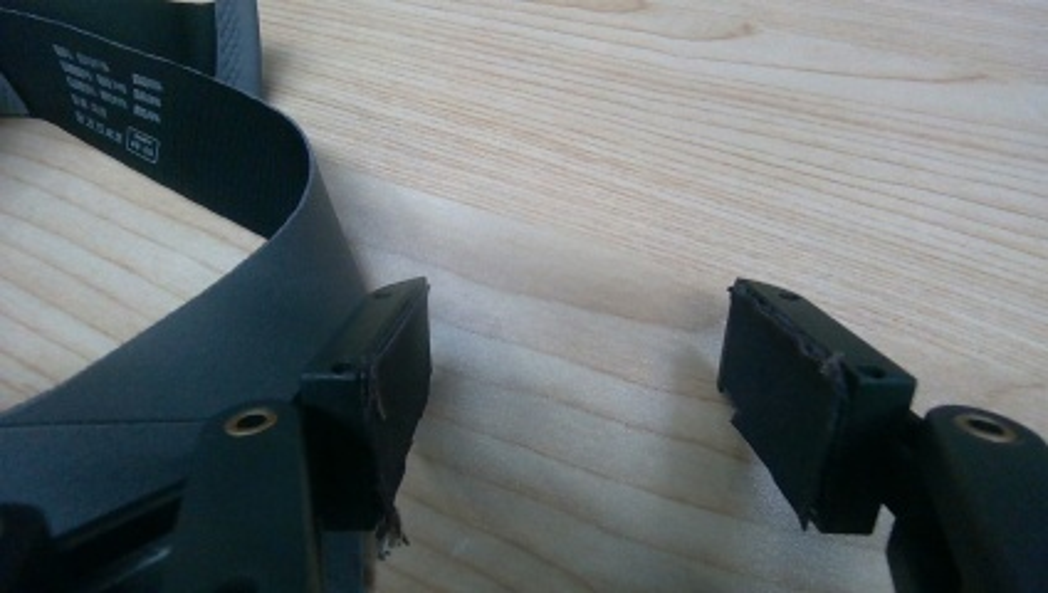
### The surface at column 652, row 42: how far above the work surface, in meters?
~0.000 m

